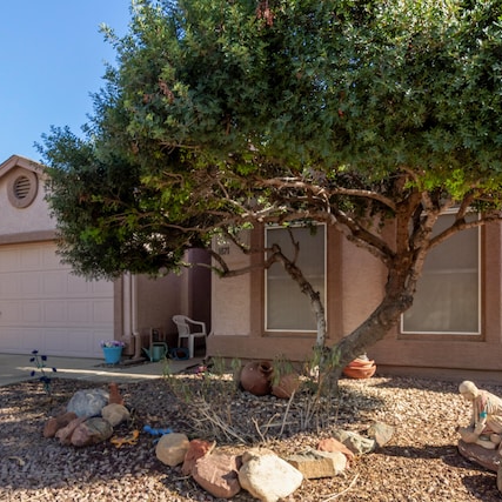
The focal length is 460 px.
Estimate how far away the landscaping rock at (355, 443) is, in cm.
405.5
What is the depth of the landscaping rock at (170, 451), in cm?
390.8
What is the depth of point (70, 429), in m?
4.41
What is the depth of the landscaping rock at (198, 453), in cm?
381.2
